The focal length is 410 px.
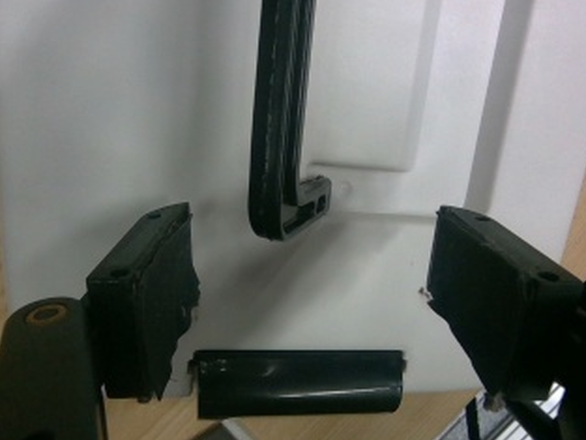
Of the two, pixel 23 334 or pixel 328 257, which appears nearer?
pixel 23 334

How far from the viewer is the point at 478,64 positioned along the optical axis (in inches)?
4.89

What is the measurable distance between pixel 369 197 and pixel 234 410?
0.081 meters

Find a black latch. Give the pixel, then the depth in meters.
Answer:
(300, 382), 0.131 meters

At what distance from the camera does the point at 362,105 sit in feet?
0.391

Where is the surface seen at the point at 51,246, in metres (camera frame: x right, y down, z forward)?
(-0.068, 0.007, 0.112)

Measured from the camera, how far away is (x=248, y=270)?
0.407 feet

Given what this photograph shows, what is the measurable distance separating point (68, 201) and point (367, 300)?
0.095 m

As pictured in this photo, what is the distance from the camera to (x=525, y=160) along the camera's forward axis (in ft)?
0.428

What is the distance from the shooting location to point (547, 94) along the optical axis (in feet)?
0.415

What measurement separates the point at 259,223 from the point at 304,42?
0.111ft

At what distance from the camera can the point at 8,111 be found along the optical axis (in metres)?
0.102

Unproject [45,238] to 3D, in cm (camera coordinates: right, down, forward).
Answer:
(-7.0, 0.5, 11.1)

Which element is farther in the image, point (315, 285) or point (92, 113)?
point (315, 285)

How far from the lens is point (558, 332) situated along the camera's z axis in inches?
2.79

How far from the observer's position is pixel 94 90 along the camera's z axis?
10.5 centimetres

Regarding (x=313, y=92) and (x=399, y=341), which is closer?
(x=313, y=92)

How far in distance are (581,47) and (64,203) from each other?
0.516 feet
